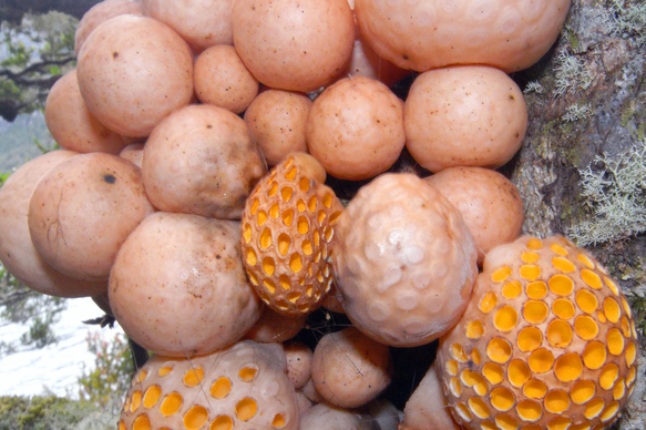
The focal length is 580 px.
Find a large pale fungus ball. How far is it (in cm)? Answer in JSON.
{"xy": [541, 349], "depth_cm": 11.3}
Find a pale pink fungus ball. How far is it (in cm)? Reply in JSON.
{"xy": [403, 262], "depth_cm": 11.3}
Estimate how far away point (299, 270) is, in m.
0.124
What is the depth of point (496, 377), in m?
0.116
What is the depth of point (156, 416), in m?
0.129
